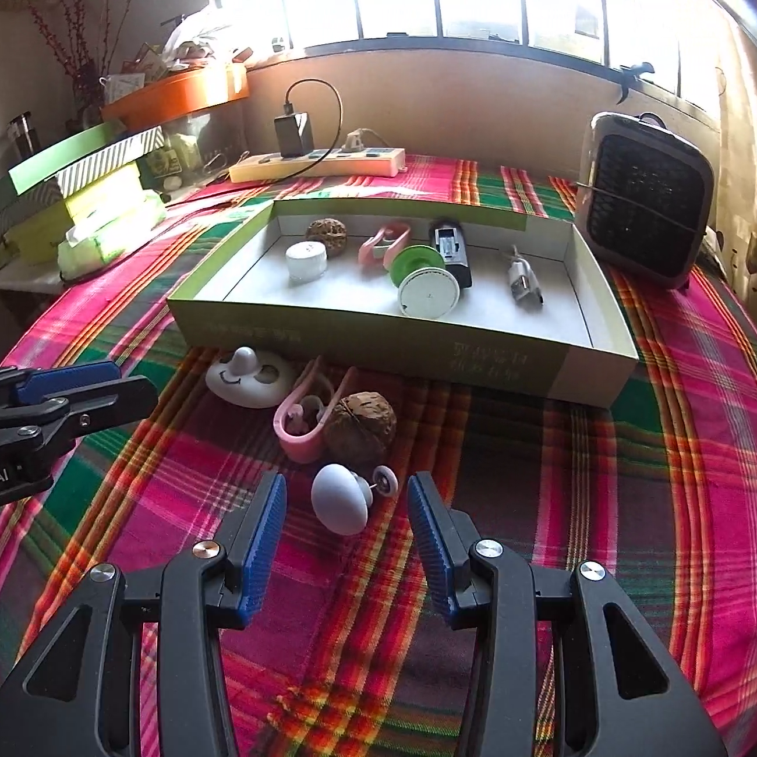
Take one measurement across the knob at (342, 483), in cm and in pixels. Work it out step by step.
Real size ~ 2.1 cm
Edge pixels: (324, 466), (368, 508)
Size in the image = sqrt((368 - 324)**2 + (508 - 466)**2) = 61 px
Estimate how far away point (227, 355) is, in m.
0.170
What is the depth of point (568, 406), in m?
0.149
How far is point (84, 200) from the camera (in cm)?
34.6
